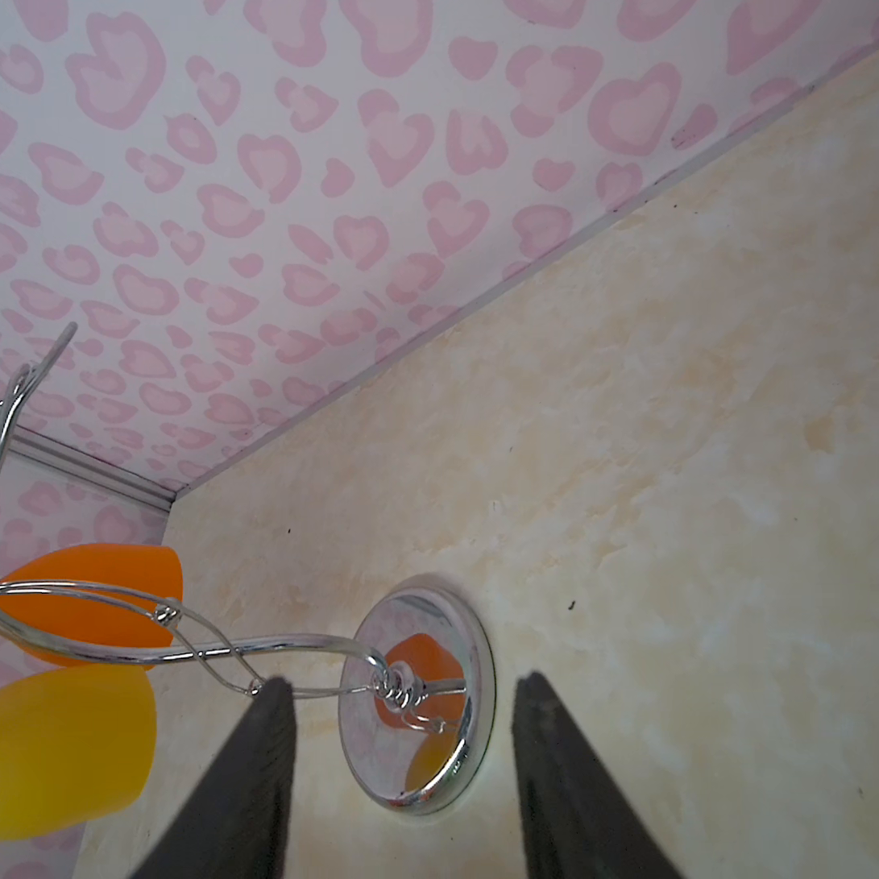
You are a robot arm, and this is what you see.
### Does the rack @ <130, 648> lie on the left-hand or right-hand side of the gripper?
Should be left.

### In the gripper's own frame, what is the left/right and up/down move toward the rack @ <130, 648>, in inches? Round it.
It's 6 in left and 7 in down.

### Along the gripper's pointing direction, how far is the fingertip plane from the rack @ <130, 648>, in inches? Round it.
6 in ahead.

